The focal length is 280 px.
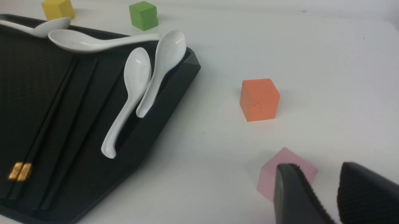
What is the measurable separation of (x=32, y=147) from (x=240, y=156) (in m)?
0.23

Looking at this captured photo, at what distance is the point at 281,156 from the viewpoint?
259mm

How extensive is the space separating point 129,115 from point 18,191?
5.10 inches

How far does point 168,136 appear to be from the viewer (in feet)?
1.08

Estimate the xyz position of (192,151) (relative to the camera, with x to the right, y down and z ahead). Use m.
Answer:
(-0.014, 0.038, 0.311)

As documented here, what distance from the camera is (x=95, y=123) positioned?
0.33 metres

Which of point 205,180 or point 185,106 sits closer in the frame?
point 205,180

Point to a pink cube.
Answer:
(288, 159)

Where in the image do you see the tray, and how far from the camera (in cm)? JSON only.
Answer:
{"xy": [27, 78], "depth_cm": 40.2}

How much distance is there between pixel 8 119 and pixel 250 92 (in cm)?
29.0

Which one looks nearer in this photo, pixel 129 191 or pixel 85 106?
pixel 129 191

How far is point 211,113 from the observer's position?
1.166 feet

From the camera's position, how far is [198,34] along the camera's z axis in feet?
1.71

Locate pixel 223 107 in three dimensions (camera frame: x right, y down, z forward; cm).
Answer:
(2.4, -1.2, 36.4)

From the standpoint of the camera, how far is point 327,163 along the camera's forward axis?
0.947 ft

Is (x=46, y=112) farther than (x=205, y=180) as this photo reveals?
Yes

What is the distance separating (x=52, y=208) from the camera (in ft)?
0.84

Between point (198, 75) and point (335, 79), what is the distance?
19.4cm

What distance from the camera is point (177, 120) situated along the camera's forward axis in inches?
13.76
